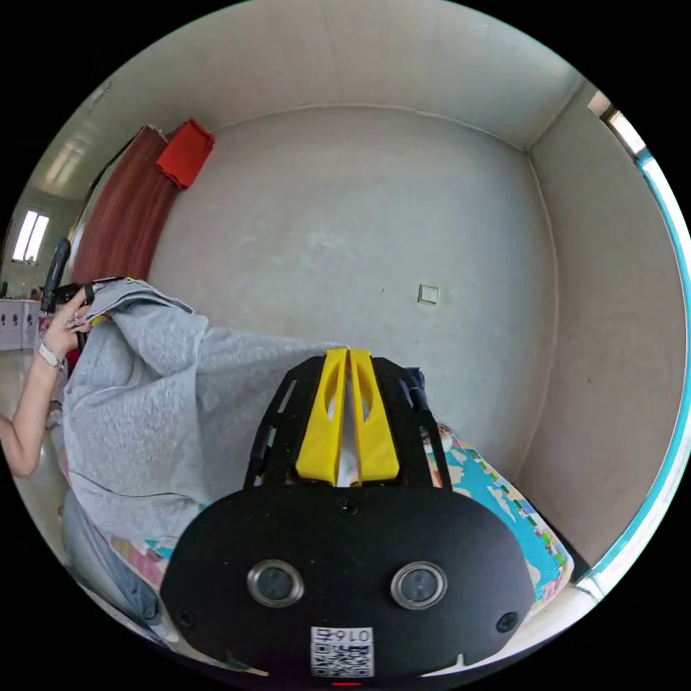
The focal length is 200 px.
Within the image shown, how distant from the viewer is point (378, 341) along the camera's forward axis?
1.23 m

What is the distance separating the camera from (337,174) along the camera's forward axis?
114.8cm

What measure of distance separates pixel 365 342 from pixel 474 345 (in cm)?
73.7

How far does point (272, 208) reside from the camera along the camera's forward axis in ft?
3.93

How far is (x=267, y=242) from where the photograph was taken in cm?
122.1

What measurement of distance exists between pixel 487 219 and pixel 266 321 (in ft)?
5.76

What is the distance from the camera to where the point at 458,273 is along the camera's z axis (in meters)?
1.16

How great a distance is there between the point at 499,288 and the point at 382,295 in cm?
84.8

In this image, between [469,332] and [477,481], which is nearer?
[477,481]

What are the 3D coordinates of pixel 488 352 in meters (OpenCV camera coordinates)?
(0.961, 0.000, 1.189)

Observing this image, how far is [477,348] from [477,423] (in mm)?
547

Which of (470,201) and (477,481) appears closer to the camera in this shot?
(477,481)

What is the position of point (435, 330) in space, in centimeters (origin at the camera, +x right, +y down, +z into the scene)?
(55.2, -13.6, 120.3)

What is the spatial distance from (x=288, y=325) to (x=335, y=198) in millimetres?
945

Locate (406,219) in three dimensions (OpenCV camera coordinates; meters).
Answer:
(0.391, -0.884, 1.149)

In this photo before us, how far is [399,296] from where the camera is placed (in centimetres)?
120.0

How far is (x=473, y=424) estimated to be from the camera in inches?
48.90

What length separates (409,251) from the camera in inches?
46.01

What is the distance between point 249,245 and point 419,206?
1.22 meters

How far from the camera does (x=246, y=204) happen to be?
1.21 m

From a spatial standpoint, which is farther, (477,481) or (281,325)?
(281,325)
